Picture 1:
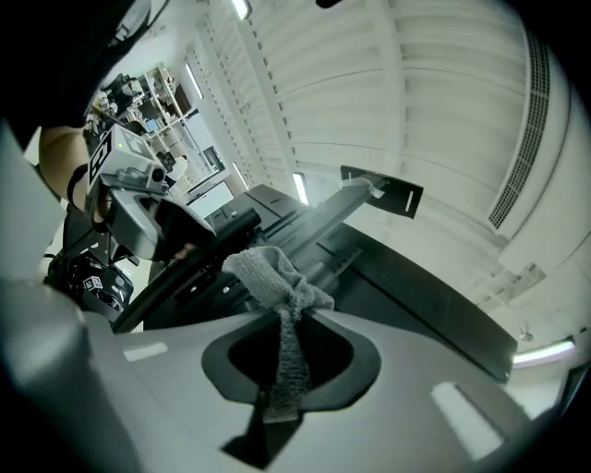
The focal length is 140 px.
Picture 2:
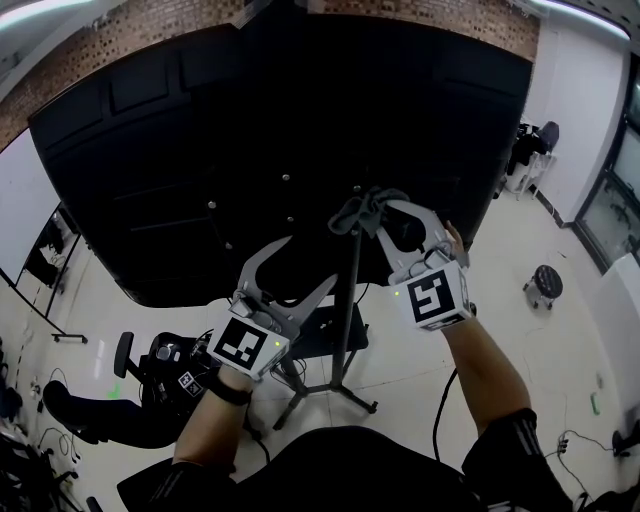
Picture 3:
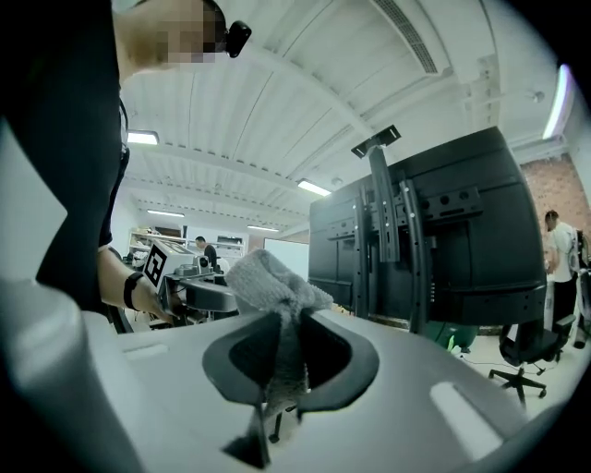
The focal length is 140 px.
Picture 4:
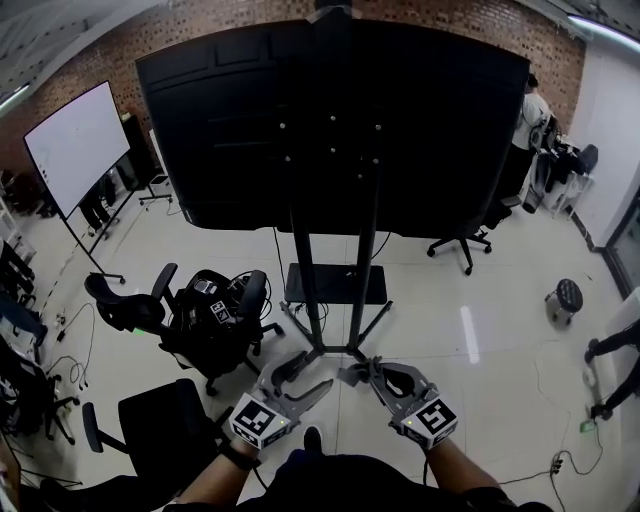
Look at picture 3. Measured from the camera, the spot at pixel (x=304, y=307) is 98 millimeters away.
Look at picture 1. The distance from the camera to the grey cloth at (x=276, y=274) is 97 millimeters.
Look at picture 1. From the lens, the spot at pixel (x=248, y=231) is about 295 millimeters away.
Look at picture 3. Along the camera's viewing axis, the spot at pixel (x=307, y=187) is 2252 millimeters out.
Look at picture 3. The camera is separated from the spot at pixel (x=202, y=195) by 3184 millimeters.
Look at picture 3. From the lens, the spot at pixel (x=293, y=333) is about 94 millimeters away.
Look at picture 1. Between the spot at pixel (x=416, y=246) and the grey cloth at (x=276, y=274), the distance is 1990 millimeters.
